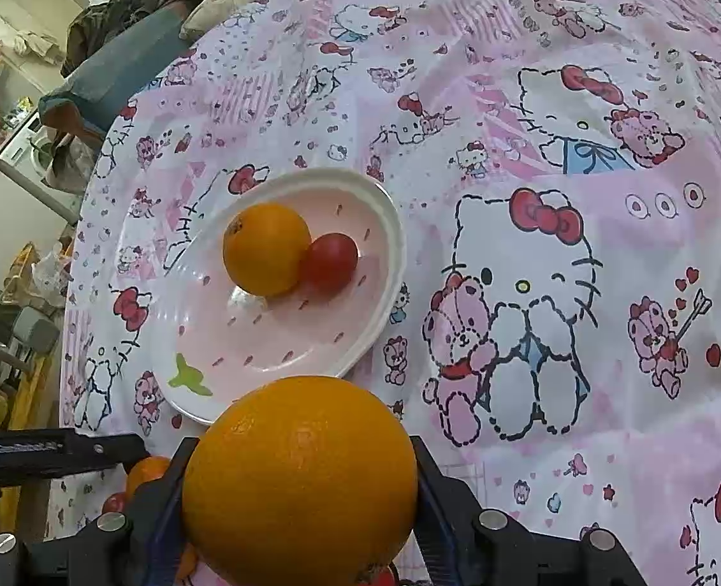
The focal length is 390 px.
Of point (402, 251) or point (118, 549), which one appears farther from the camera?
point (402, 251)

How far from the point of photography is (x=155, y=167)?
0.42 m

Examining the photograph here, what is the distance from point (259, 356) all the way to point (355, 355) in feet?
0.28

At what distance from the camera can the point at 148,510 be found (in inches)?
2.67

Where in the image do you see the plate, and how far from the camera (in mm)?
(215,385), 239 mm

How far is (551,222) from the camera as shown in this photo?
0.20 metres

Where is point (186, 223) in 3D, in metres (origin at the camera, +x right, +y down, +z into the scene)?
(-0.168, -0.072, 0.356)

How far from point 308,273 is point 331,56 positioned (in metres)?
0.30

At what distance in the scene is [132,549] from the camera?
0.06m

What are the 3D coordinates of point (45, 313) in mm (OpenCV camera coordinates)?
(-1591, 51, 1536)

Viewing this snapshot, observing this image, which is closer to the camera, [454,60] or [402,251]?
[402,251]

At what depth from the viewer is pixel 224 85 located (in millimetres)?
470

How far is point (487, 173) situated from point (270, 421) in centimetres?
21.1

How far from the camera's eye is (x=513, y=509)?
139 millimetres

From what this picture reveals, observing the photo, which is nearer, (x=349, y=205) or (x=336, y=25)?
(x=349, y=205)

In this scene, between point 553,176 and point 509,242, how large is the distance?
0.06 m

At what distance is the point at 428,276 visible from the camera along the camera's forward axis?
8.54 inches

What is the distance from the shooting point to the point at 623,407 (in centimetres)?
14.8
